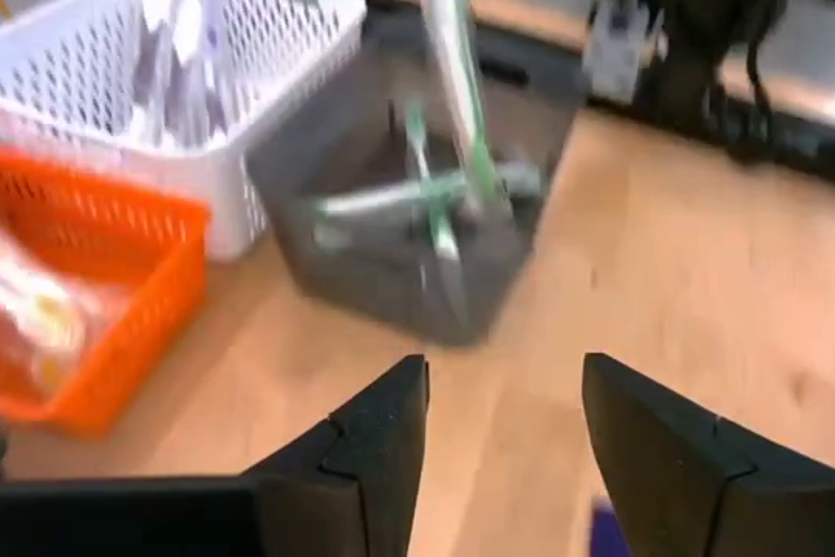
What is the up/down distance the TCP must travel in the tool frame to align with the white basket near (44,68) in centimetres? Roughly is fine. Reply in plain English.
Should be 7 centimeters up.
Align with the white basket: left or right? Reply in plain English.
For the white basket, it's left.
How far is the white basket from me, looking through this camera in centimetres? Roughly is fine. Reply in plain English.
Depth: 27 centimeters.
